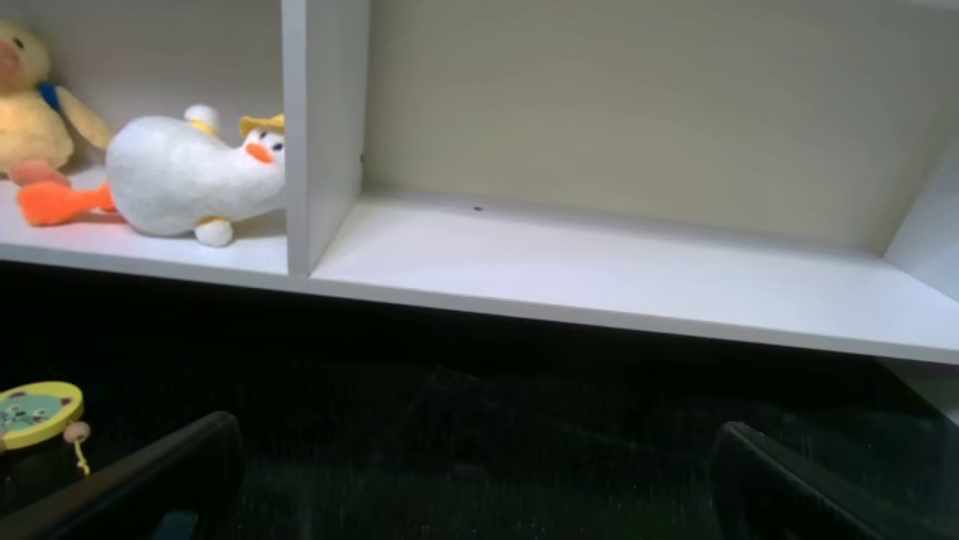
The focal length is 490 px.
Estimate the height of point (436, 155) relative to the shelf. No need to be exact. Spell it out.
three centimetres
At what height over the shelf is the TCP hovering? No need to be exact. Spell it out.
eight centimetres
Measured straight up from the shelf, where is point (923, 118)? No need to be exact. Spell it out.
thirteen centimetres
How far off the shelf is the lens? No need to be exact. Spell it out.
fifteen centimetres
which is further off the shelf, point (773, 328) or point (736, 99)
point (736, 99)
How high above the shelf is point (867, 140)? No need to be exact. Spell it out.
ten centimetres
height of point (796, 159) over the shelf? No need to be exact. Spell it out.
eight centimetres
